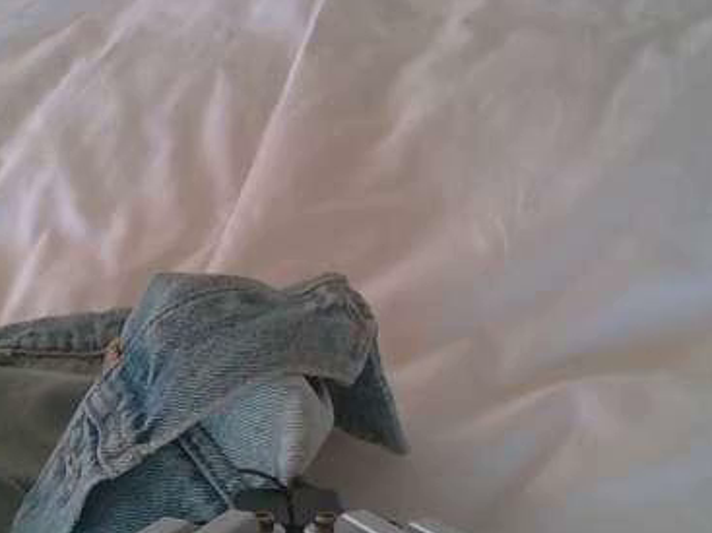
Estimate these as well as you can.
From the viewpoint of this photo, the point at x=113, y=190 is 54 centimetres away.
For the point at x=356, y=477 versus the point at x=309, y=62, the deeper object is the point at x=309, y=62.
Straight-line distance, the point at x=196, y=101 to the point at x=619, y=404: 38 centimetres.
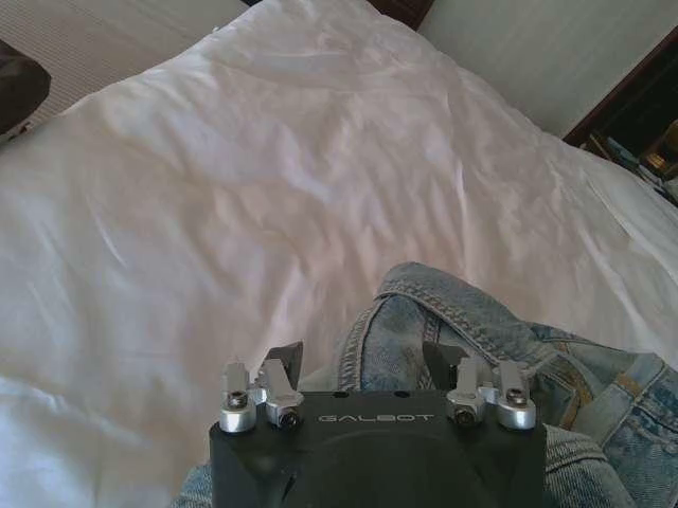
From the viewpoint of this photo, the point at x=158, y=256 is 29 centimetres away.
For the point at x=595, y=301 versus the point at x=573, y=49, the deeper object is the point at x=573, y=49.
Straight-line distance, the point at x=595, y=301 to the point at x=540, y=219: 19 centimetres.
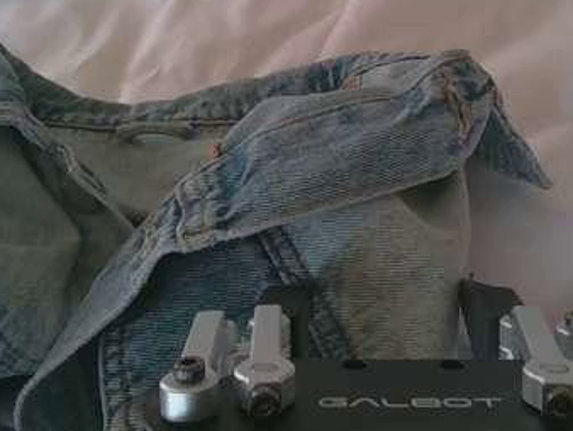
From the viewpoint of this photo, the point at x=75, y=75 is 47 centimetres away.
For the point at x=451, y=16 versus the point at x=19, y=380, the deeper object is the point at x=451, y=16.
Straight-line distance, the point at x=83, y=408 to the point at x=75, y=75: 29 centimetres.
